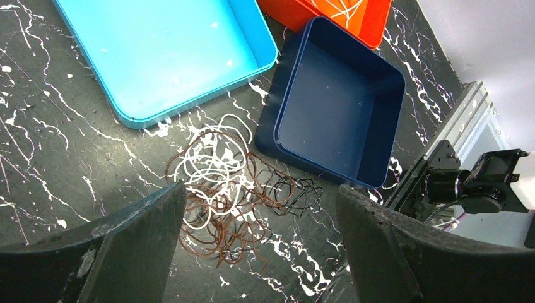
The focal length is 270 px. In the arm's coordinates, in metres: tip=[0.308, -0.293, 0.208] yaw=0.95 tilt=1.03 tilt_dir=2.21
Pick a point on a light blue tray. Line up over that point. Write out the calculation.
Light blue tray: pixel (173, 50)
Going straight down, the gripper lands at: (187, 180)
Offset right in the picture ~ -0.020 m
Offset up in the picture ~ 0.150 m
Picture right, in the arm's axes = (cos(yaw), sin(yaw)) = (cos(0.95), sin(0.95)) = (0.582, 0.813)
Picture up, in the arm's axes = (-sin(yaw), cos(yaw)) = (-0.813, 0.582)
Move = offset right * picture right + offset up * picture up = -0.020 * (0.582, 0.813) + 0.150 * (-0.813, 0.582) = (-0.134, 0.071) m
Target = tip + move = (0.308, -0.293) + (-0.134, 0.071) = (0.174, -0.222) m
Length of the move = sqrt((-0.134)**2 + 0.071**2) = 0.152 m
Lined up before the move (within 0.02 m)? 0.152 >= 0.02, so no
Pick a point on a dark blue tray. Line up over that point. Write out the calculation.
Dark blue tray: pixel (329, 119)
Going straight down, the gripper lands at: (187, 180)
Offset right in the picture ~ 0.207 m
Offset up in the picture ~ 0.090 m
Picture right, in the arm's axes = (cos(yaw), sin(yaw)) = (cos(0.95), sin(0.95)) = (0.582, 0.813)
Picture up, in the arm's axes = (-sin(yaw), cos(yaw)) = (-0.813, 0.582)
Move = offset right * picture right + offset up * picture up = 0.207 * (0.582, 0.813) + 0.090 * (-0.813, 0.582) = (0.047, 0.221) m
Target = tip + move = (0.308, -0.293) + (0.047, 0.221) = (0.355, -0.072) m
Length of the move = sqrt(0.047**2 + 0.221**2) = 0.226 m
Lined up before the move (within 0.02 m)? 0.226 >= 0.02, so no
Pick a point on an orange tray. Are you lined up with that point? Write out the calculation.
Orange tray: pixel (359, 15)
Going straight down, the gripper lands at: (187, 180)
Offset right in the picture ~ 0.268 m
Offset up in the picture ~ 0.269 m
Picture right, in the arm's axes = (cos(yaw), sin(yaw)) = (cos(0.95), sin(0.95)) = (0.582, 0.813)
Picture up, in the arm's axes = (-sin(yaw), cos(yaw)) = (-0.813, 0.582)
Move = offset right * picture right + offset up * picture up = 0.268 * (0.582, 0.813) + 0.269 * (-0.813, 0.582) = (-0.063, 0.374) m
Target = tip + move = (0.308, -0.293) + (-0.063, 0.374) = (0.245, 0.081) m
Length of the move = sqrt((-0.063)**2 + 0.374**2) = 0.379 m
Lined up (within 0.02 m)? 0.379 >= 0.02, so no
